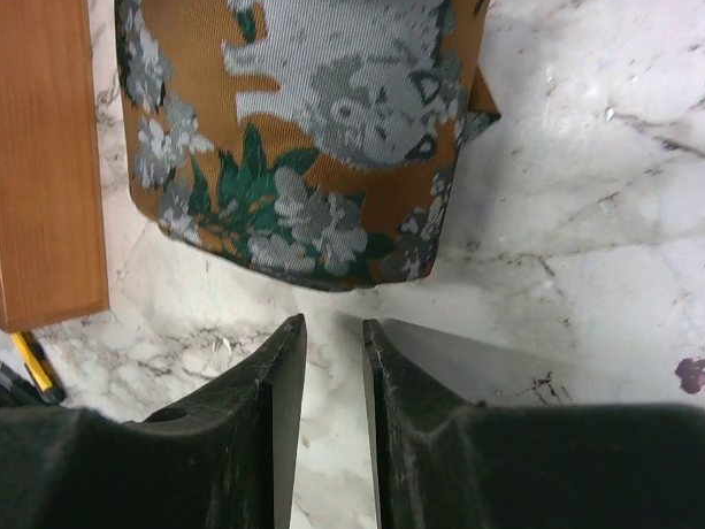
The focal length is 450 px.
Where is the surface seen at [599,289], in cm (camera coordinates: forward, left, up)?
(11.2, -6.2, -0.6)

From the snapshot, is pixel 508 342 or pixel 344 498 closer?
pixel 508 342

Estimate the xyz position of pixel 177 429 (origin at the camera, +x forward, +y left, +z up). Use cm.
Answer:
(6.3, 2.5, -2.3)

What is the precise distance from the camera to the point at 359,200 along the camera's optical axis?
9.7 centimetres

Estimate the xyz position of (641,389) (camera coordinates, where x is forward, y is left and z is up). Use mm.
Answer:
(110, -71, -31)

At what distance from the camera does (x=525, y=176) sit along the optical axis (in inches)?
4.62

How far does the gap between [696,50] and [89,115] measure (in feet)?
0.80

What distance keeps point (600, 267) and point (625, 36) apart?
0.05m

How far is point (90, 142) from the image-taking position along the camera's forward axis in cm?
22.5

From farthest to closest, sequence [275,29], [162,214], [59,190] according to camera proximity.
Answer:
[59,190] > [162,214] > [275,29]

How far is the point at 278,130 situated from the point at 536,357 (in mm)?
90

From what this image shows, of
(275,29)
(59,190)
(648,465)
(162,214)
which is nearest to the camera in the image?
(648,465)

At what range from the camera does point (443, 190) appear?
0.346ft

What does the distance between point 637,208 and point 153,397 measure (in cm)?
23.5

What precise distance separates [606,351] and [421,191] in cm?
6.3

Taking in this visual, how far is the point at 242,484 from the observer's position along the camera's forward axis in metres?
0.07

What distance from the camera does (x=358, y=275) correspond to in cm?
10.5

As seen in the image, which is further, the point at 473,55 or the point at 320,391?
the point at 320,391

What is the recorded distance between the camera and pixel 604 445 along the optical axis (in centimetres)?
3.2

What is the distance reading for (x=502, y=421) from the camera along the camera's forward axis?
0.03 m

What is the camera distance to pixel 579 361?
4.60 inches

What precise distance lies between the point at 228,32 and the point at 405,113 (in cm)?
3.8

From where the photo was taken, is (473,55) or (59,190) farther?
(59,190)
